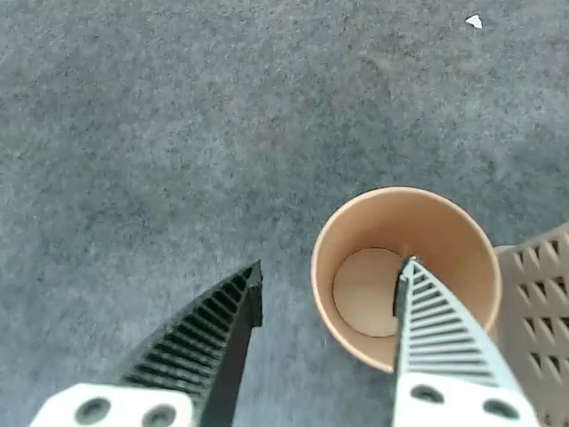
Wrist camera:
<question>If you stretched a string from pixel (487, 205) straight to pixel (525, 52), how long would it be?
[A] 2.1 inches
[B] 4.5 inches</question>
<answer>[B]</answer>
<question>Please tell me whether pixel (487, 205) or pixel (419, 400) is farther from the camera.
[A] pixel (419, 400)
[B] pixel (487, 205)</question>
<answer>[B]</answer>
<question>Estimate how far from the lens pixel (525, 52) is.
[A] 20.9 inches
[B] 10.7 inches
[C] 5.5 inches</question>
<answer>[B]</answer>
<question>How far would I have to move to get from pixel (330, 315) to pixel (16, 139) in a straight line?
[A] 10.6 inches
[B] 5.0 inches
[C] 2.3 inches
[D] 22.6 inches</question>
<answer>[A]</answer>
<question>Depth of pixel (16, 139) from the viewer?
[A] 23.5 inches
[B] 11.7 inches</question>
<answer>[B]</answer>
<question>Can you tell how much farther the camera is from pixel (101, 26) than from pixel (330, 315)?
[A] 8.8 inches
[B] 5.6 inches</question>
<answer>[B]</answer>
